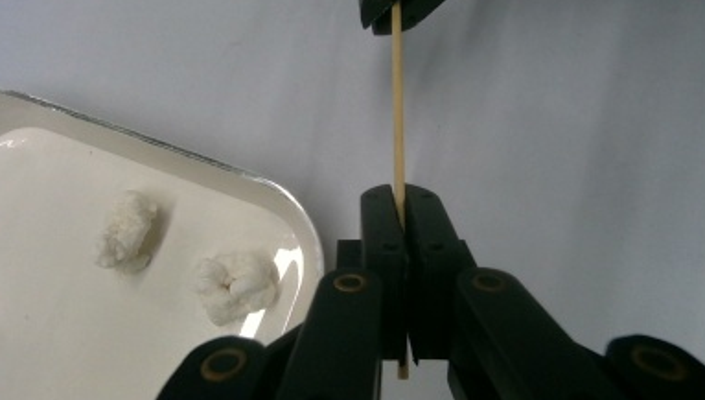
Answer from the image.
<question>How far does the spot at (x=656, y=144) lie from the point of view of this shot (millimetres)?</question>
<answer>About 136 mm from the camera.</answer>
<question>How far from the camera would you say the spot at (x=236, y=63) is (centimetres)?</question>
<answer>Around 15.1 cm.</answer>
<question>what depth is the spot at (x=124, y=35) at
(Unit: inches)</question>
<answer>It's 6.2 in away.</answer>
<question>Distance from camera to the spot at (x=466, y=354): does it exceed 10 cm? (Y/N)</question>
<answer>N.</answer>
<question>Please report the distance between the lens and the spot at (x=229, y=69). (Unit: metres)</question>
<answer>Roughly 0.151 m.</answer>
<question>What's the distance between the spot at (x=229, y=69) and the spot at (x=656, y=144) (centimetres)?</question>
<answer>Looks like 15.6 cm.</answer>
